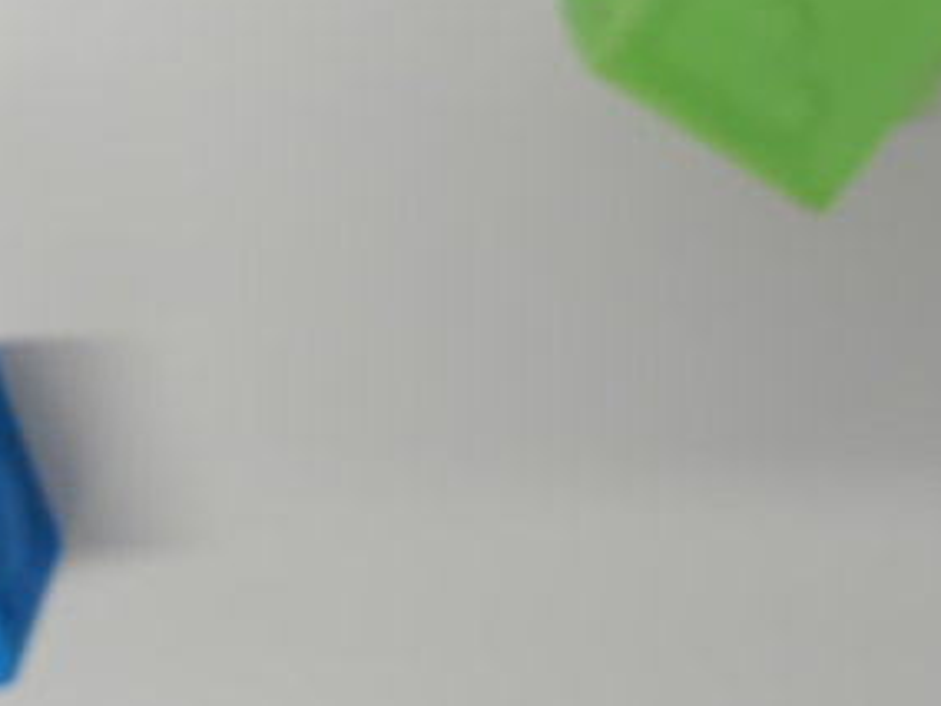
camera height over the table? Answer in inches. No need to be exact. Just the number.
14
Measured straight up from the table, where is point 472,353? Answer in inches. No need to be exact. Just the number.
0
